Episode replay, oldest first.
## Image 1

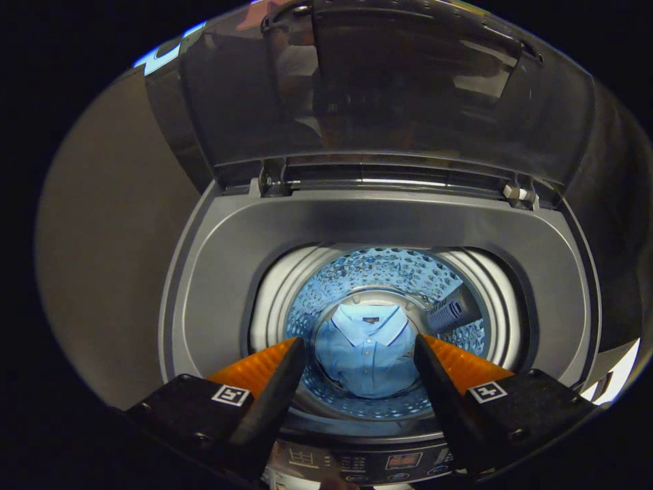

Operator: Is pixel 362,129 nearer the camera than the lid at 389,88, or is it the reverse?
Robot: lid at 389,88
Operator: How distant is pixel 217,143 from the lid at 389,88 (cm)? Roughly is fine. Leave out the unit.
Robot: 14
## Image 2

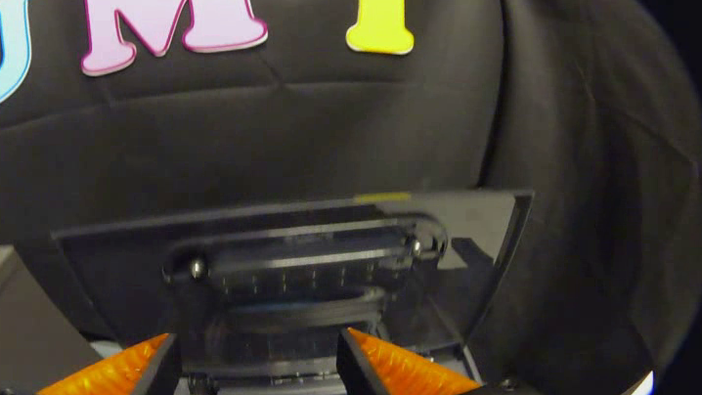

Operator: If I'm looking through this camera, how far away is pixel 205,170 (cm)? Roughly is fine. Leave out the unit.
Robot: 56
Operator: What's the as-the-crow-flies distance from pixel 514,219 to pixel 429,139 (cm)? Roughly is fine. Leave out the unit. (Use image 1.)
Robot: 10
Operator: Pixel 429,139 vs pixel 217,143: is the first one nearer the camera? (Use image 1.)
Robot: yes
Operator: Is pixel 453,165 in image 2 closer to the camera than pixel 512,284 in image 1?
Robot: no
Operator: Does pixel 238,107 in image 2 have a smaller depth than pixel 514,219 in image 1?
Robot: no
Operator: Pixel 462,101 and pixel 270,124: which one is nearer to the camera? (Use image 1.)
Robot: pixel 462,101
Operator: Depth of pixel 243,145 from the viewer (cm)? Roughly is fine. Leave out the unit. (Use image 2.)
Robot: 57
